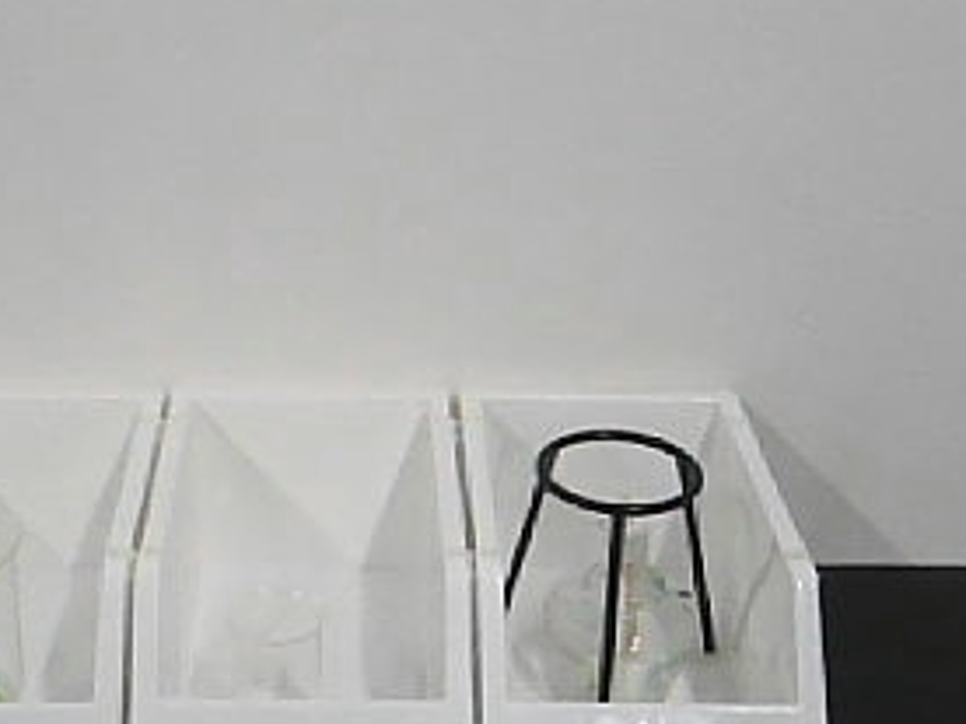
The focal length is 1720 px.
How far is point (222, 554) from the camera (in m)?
0.983
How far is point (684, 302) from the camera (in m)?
0.932
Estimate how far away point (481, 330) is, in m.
0.942
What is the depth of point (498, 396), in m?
0.950
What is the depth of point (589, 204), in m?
0.910
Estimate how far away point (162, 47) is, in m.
0.879
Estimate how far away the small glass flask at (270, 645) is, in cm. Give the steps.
True size: about 5.7 cm
Endpoints: (218, 645), (323, 645)
Size in pixels = 323 - 218 = 105 px
Depth = focal length * true size / size in pixels = 1720 * 5.7 / 105 = 93.4 cm
